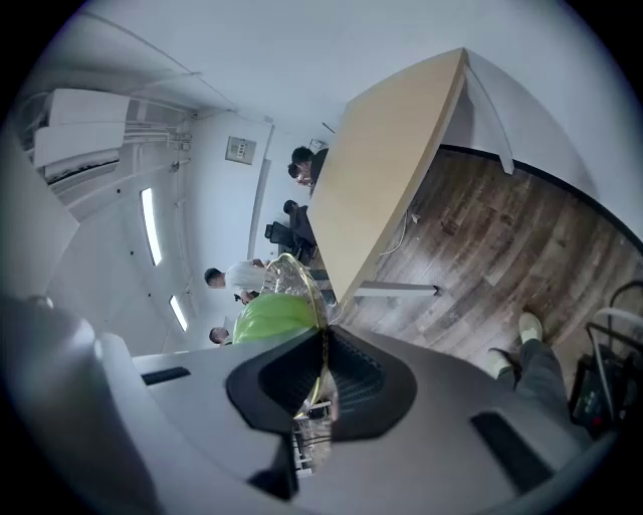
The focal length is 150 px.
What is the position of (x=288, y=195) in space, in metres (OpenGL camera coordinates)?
(-0.769, 1.342, -3.174)

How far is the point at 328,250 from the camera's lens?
2.564 ft

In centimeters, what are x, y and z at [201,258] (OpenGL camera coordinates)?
(-333.3, -4.5, -348.4)

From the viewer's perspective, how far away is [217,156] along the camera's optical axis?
2.319m

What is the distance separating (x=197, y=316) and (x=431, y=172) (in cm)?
665.2

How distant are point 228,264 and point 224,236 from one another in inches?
33.82

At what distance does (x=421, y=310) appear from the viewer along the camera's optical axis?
3.154ft

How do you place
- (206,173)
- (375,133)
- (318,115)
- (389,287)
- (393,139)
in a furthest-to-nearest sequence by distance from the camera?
(206,173), (318,115), (389,287), (375,133), (393,139)

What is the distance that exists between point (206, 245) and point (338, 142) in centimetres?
398.5

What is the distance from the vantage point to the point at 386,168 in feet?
1.456

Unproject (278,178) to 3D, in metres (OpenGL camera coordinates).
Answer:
(-0.941, 1.634, -2.913)

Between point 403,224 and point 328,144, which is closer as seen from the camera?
point 403,224

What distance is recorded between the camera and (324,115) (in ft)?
4.377

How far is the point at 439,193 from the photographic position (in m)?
0.923

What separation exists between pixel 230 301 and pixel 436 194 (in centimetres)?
585.5

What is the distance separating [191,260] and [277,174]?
3.321m

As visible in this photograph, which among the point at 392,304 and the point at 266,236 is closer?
the point at 392,304

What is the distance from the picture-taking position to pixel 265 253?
392.1 cm

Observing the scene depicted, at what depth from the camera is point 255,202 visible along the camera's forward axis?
10.161 ft

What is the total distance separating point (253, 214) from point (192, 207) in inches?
58.24

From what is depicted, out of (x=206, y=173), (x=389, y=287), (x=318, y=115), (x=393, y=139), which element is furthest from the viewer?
(x=206, y=173)

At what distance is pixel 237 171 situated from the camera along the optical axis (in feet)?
8.532

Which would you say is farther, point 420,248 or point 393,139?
point 420,248
